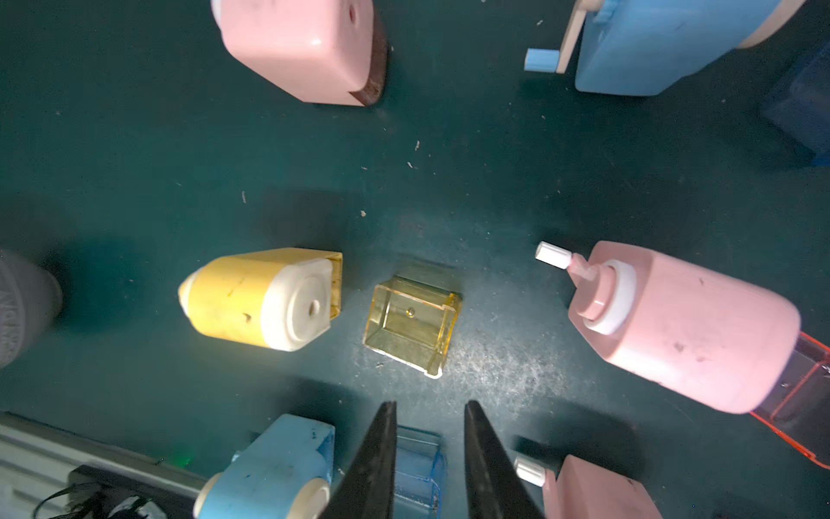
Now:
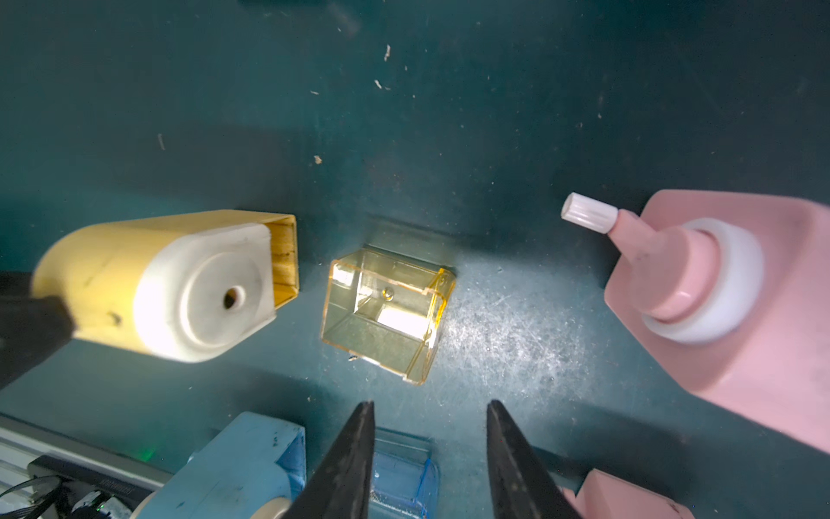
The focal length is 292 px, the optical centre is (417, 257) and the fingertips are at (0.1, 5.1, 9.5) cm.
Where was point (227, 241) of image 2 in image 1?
[312, 270]
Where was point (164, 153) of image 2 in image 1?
[242, 205]
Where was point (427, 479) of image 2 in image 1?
[436, 470]
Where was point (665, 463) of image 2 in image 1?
[623, 448]
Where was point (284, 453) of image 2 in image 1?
[321, 444]
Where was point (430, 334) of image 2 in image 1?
[444, 343]
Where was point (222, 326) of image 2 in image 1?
[306, 327]
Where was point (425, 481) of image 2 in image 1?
[435, 471]
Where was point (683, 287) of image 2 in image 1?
[597, 298]
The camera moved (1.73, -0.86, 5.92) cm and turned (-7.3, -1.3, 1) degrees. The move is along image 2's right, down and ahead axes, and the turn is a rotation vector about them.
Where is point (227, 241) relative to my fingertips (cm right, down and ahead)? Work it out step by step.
Match in image 1: (312, 270)
Lens distortion: small
Without the rotation = (312, 270) rotated by (7.3, 1.3, -1) degrees = (319, 235)
Disparity in x = 319 - 227 = 92 px
Pixels from centre = 319 - 417 = -98 px
Depth = (focal length × move right - pixels from centre × move ahead) / disparity = (292 × 1.73 - (-98) × 5.92) / 92 = (505.16 - (-580.16)) / 92 = 1085.32 / 92 = 11.8 cm
Right of the camera = (x - centre x) × depth / focal length = (227 - 417) × 11.8 / 292 = -7.7 cm
Down from the camera = (y - centre y) × depth / focal length = (241 - 257) × 11.8 / 292 = -0.6 cm
From the fingertips = (right, down, depth) - fingertips = (-7.7, -0.6, 11.8) - (0.1, 5.1, 9.5) = (-7.8, -5.7, 2.3) cm
Between the fingers? no
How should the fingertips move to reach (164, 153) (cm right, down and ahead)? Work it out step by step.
Match in image 1: (242, 205)
Lens distortion: small
Without the rotation = (242, 205) rotated by (7.3, 1.3, -1) degrees = (244, 170)
Disparity in x = 244 - 164 = 80 px
Pixels from centre = 244 - 417 = -173 px
Depth = (focal length × move right - pixels from centre × move ahead) / disparity = (292 × 1.73 - (-173) × 5.92) / 80 = (505.16 - (-1024.16)) / 80 = 1529.32 / 80 = 19.1 cm
Right of the camera ≈ -16.7 cm
Down from the camera ≈ -6.3 cm
From the fingertips = (right, down, depth) - fingertips = (-16.7, -6.3, 19.1) - (0.1, 5.1, 9.5) = (-16.8, -11.4, 9.6) cm
Between the fingers? no
